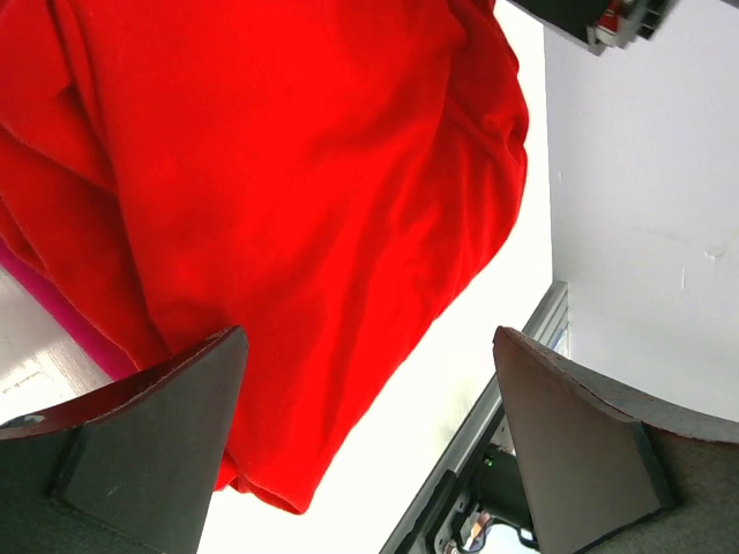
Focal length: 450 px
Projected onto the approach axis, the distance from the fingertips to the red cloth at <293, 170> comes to 2.2 inches.
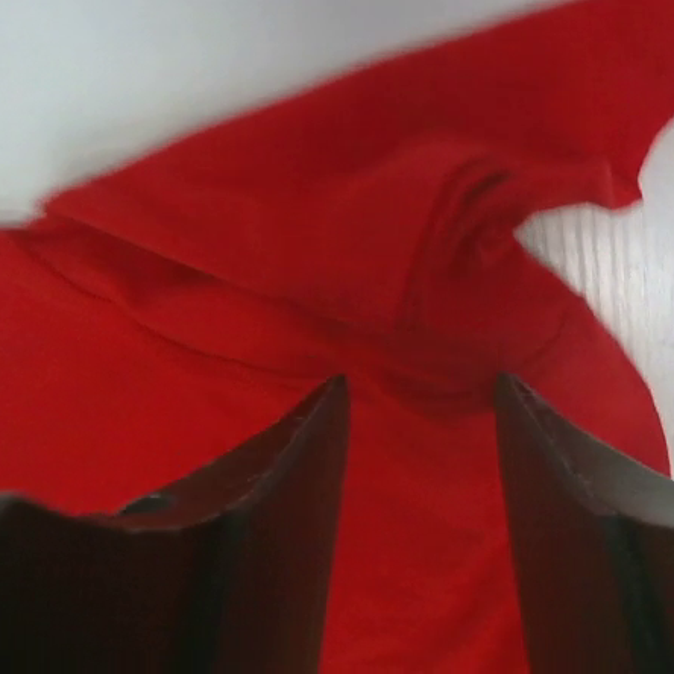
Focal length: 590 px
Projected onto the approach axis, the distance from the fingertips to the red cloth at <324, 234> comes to 1.6 inches.
